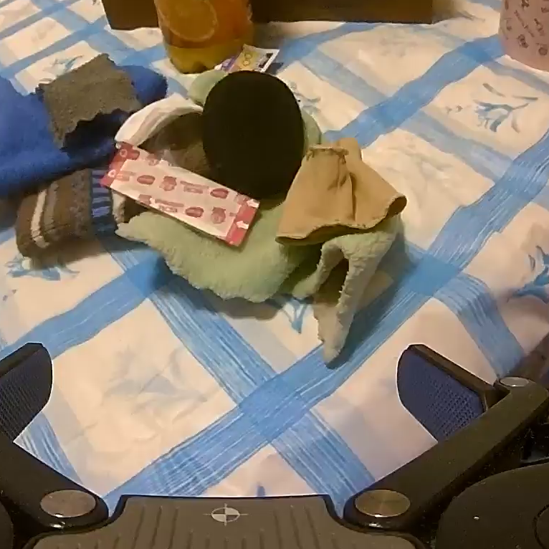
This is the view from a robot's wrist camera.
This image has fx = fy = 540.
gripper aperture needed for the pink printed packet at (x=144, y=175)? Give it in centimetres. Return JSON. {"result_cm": 2.8}
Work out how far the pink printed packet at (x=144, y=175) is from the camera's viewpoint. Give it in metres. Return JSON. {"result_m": 0.310}
